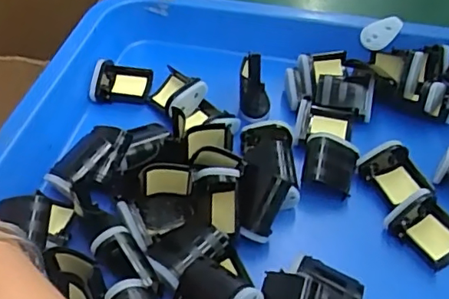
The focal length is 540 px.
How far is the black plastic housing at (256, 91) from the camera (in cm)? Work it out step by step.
Edge pixels: (255, 53), (254, 120)
True size ≈ 5.0 cm
Apparent size = sqrt((255 - 254)^2 + (120 - 53)^2) = 67 px
Depth = focal length * true size / apparent size = 540 * 5.0 / 67 = 40.3 cm
